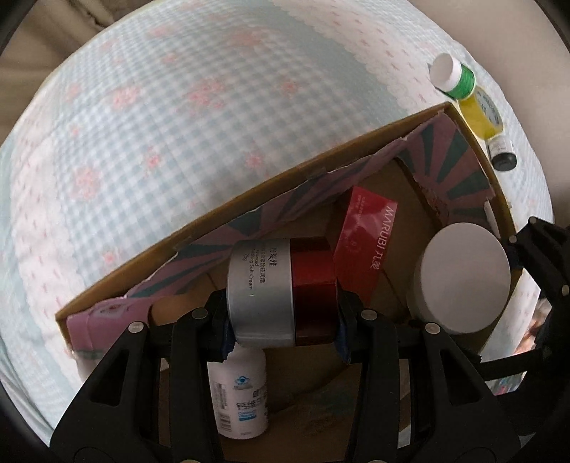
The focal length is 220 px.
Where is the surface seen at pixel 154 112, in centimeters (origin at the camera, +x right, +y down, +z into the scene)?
(-14.0, -11.7, 18.5)

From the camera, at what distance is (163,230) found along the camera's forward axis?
17.2 centimetres

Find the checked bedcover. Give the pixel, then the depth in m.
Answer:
(178, 124), 0.186 m

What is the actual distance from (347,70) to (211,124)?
176mm

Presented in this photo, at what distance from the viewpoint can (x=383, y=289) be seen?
17.7 cm

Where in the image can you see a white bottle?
(238, 395)

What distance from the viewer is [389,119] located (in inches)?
8.27

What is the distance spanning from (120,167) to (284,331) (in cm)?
21.8

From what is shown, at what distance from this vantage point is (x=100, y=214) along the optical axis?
0.166 metres

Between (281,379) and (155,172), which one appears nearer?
(281,379)

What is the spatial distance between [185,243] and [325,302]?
63 millimetres

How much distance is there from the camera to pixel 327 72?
8.32 inches

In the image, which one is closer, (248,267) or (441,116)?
(248,267)

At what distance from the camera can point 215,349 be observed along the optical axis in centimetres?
6.4

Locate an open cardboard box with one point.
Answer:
(249, 192)

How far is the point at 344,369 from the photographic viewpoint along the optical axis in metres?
0.159

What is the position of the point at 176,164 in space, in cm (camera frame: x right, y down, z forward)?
(-10.0, -5.1, 18.1)

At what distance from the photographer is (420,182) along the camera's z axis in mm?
186

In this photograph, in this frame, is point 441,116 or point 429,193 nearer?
point 441,116

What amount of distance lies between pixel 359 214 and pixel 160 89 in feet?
0.816
